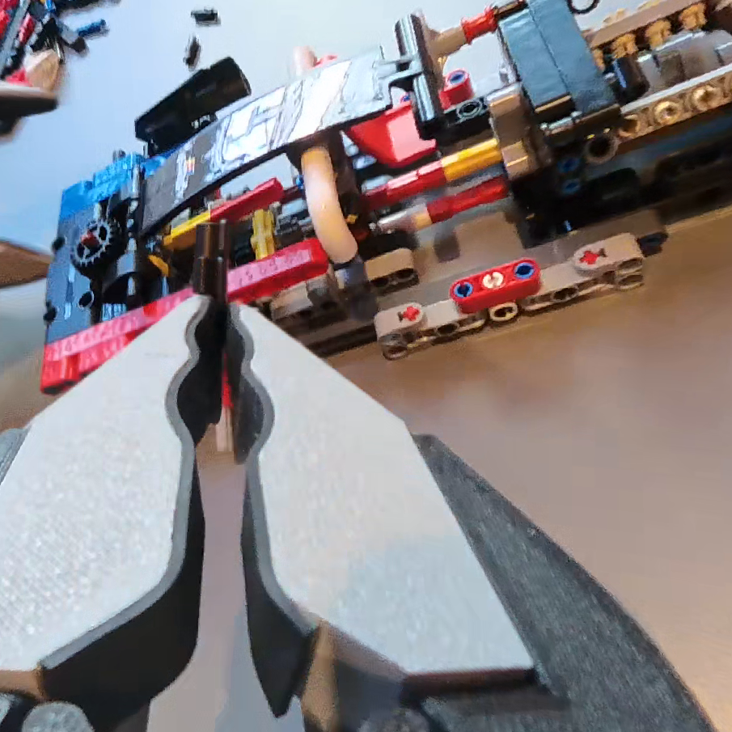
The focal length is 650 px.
(1) i need the depth for the tabletop near x=707, y=478
Roughly is fine.
Solution: 175mm or so.
(2) Find how much deeper the chassis near x=497, y=141 is than the small black pin near x=209, y=260 in this image. Roughly is fine.
Solution: That's about 48mm.
(3) Give the depth of pixel x=626, y=700 relative to the camera. Roughly is fine.
Solution: About 69mm.
(4) Would pixel x=563, y=175 be more than 300mm from the camera in this shot?
Solution: no
(5) distance from the chassis near x=497, y=141 to the tabletop near x=707, y=478? Roughly is fine.
Solution: My estimate is 97mm.
